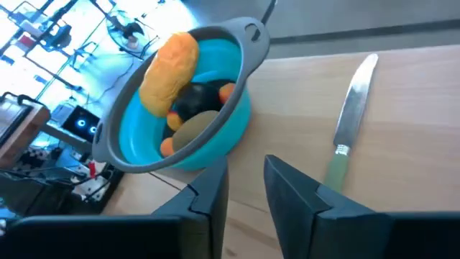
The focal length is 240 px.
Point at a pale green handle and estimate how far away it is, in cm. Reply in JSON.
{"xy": [336, 171], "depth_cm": 20.5}
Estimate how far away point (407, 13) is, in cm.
140.0
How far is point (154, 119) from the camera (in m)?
0.337
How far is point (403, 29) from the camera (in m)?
1.358
